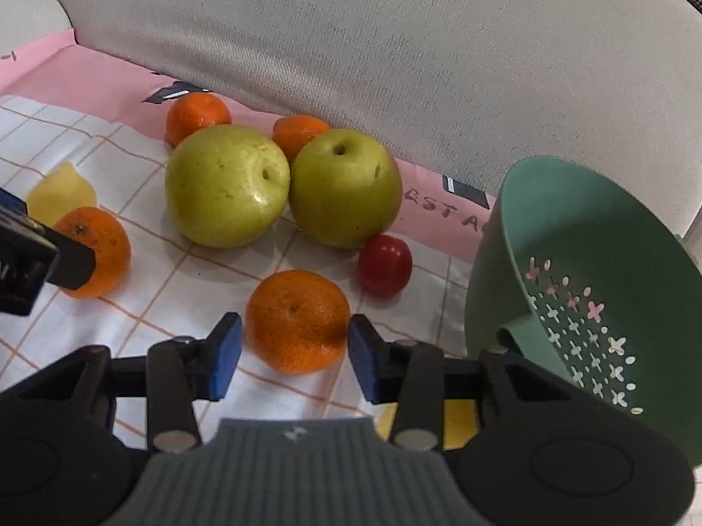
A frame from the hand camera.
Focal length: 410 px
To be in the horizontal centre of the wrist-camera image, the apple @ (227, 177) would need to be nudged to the right.
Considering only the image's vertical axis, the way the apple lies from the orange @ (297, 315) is up.
